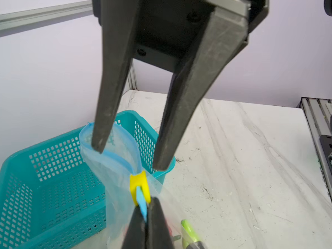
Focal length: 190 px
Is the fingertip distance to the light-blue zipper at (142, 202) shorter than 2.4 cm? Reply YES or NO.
YES

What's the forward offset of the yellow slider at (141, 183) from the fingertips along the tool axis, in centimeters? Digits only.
0.6

